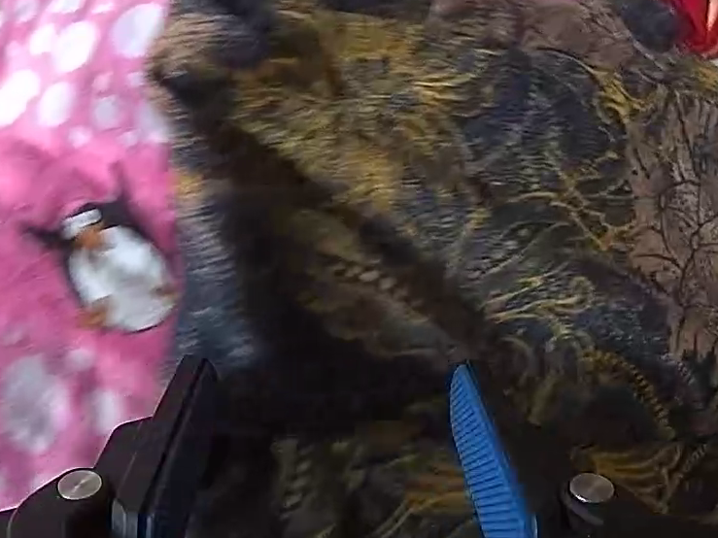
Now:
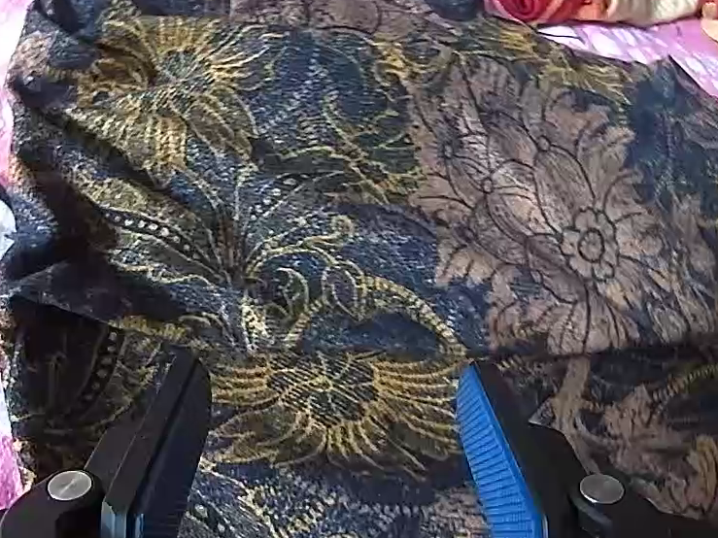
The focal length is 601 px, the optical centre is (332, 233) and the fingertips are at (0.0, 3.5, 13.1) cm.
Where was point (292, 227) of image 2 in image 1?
[523, 288]
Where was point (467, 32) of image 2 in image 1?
[670, 66]
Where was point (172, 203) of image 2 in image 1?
[378, 252]
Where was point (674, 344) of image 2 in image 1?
out of view
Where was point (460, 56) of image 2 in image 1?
[675, 93]
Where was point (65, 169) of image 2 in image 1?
[244, 197]
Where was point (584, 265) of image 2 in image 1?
out of view
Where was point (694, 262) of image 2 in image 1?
out of view
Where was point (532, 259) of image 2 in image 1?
out of view
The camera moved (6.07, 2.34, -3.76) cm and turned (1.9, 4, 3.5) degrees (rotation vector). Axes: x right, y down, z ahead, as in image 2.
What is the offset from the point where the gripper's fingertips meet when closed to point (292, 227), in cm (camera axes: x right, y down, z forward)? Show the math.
Match in image 1: (523, 288)
Lens distortion: small
With the camera's turn undone = (523, 288) rotated by (-1.9, -4, -3.5) degrees = (482, 297)
Shift in x = 482 - 292 = 190 px
Pixels from centre = 482 - 332 = 150 px
Depth = (focal length * move right - pixels from centre * move ahead) / shift = (601 * 6.07 - 150 * (-3.76)) / 190 = (3648.07 - (-564)) / 190 = 4212.07 / 190 = 22.2 cm
Right of the camera = (x - centre x) * depth / focal length = (292 - 332) * 22.2 / 601 = -1.5 cm
Down from the camera = (y - centre y) * depth / focal length = (227 - 233) * 22.2 / 601 = -0.2 cm
Offset = (right, down, depth) - fingertips = (-1.5, -0.2, 22.2) - (0.0, 3.5, 13.1) = (-1.5, -3.7, 9.1) cm
Would closing now pinch that exact spot? no
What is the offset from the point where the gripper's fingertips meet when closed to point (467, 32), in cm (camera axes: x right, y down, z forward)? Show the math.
Match in image 1: (670, 66)
Lens distortion: too large to triangulate
Estimated depth ≈ 27.4 cm
Right of the camera ≈ 6.6 cm
Down from the camera ≈ -9.7 cm
Offset = (right, down, depth) - fingertips = (6.6, -9.7, 27.4) - (0.0, 3.5, 13.1) = (6.6, -13.2, 14.3) cm
Would closing now pinch that exact spot? no
